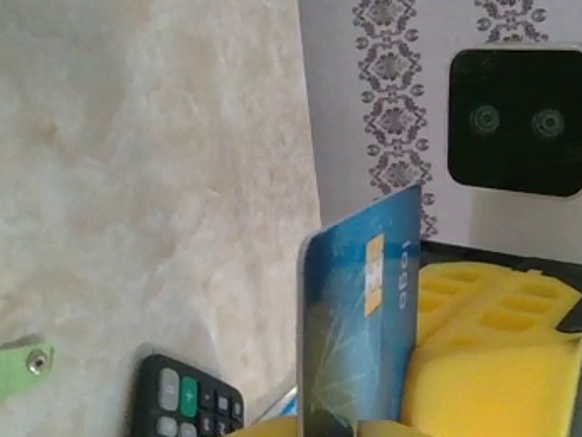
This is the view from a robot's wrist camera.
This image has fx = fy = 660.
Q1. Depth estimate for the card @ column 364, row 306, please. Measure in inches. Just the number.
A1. 3.4

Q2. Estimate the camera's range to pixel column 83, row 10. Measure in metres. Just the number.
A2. 0.356

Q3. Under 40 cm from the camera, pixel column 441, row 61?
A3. No.

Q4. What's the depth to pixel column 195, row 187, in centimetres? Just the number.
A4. 45.3

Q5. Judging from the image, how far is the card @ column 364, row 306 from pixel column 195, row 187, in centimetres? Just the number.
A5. 37.4

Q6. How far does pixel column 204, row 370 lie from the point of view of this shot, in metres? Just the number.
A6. 0.447

